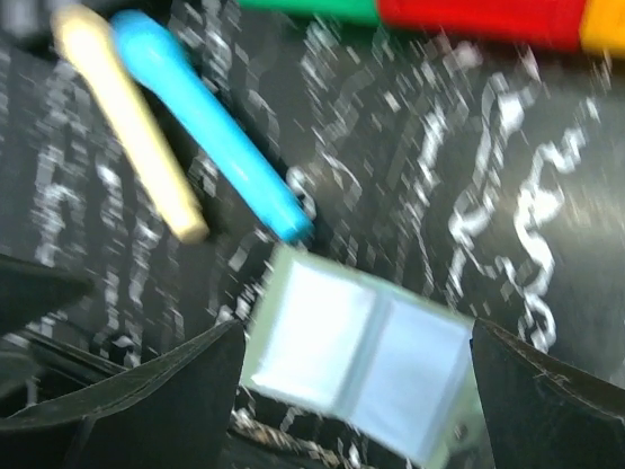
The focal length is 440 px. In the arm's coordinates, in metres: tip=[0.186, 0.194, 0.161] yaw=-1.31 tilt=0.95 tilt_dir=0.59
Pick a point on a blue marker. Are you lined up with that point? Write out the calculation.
Blue marker: at (149, 50)
Where the gripper would land if it went straight down: (456, 309)
Gap right in the picture ≈ -0.228 m
Gap up in the picture ≈ 0.197 m
Picture right, in the arm's axes = (cos(yaw), sin(yaw)) = (cos(-1.31), sin(-1.31)) = (0.258, -0.966)
Picture up, in the arm's axes = (-sin(yaw), cos(yaw)) = (0.966, 0.258)
Move = gap right × picture right + gap up × picture up = -0.228 × (0.258, -0.966) + 0.197 × (0.966, 0.258) = (0.131, 0.271) m
New position = tip + move = (0.186, 0.194) + (0.131, 0.271) = (0.317, 0.465) m
Length of the move = √(0.131² + 0.271²) = 0.301 m
Lined up (within 0.02 m)? 0.301 ≥ 0.02, so no
